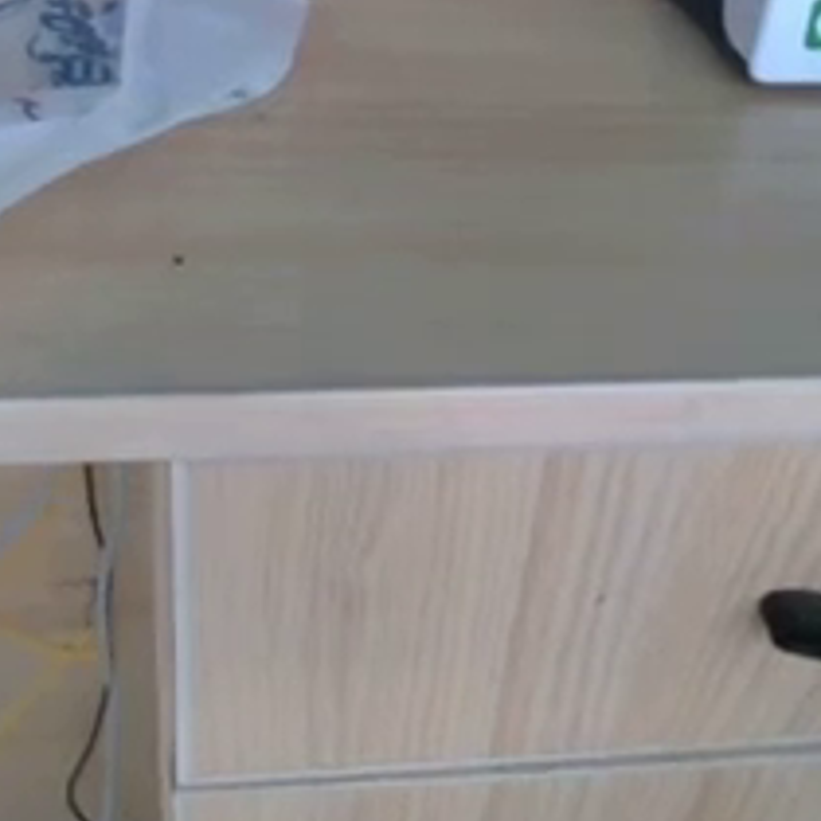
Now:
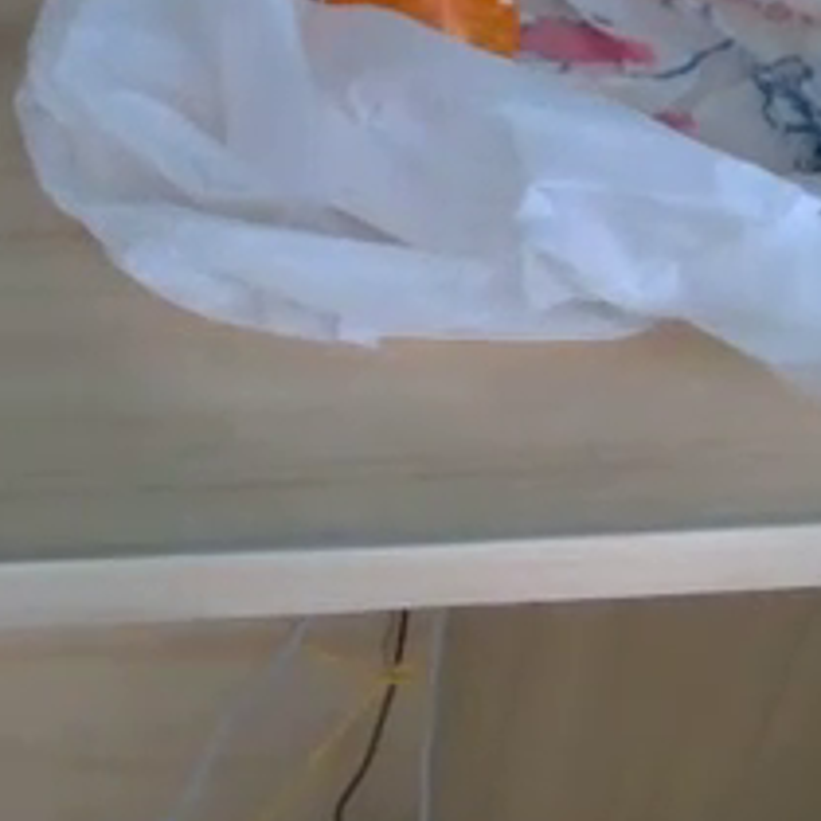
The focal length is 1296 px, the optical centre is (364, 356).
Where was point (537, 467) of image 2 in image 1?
out of view
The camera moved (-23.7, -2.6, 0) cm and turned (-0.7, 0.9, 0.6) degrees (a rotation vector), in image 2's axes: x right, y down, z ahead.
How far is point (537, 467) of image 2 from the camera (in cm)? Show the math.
Match in image 1: out of view, so can't triangulate
Depth ≈ 27.7 cm
